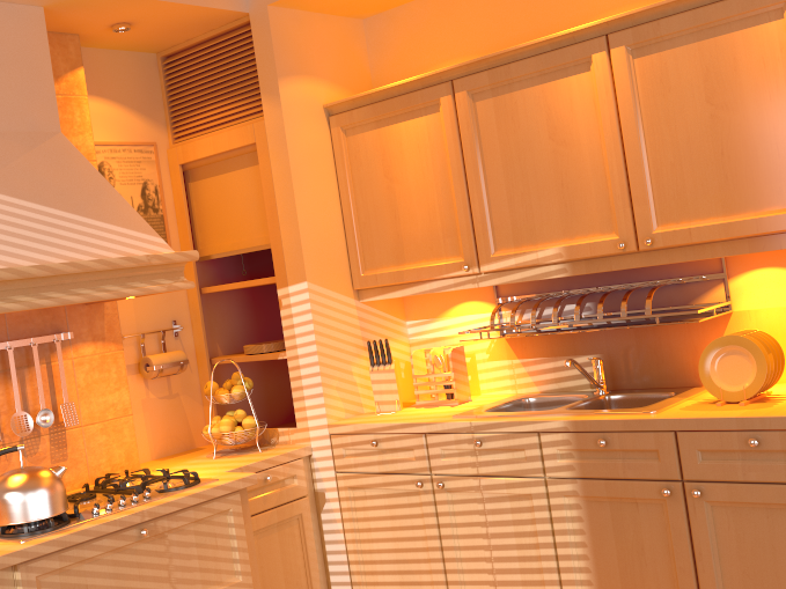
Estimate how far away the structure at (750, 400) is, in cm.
316.3
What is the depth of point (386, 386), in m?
4.05
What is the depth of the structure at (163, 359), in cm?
424.2
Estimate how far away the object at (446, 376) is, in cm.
409.5
